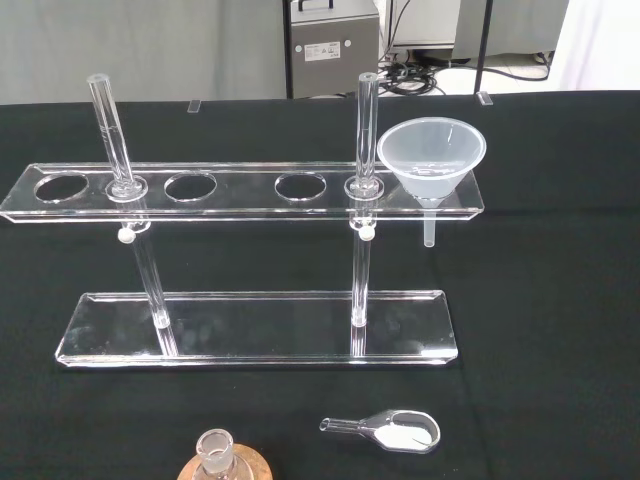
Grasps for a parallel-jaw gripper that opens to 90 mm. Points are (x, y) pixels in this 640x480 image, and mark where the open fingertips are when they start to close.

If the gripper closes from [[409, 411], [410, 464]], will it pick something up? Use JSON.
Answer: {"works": true}

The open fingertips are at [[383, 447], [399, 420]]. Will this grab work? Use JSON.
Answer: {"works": false, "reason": "too_narrow"}

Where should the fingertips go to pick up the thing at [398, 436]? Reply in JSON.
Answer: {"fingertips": [[384, 410], [388, 463]]}

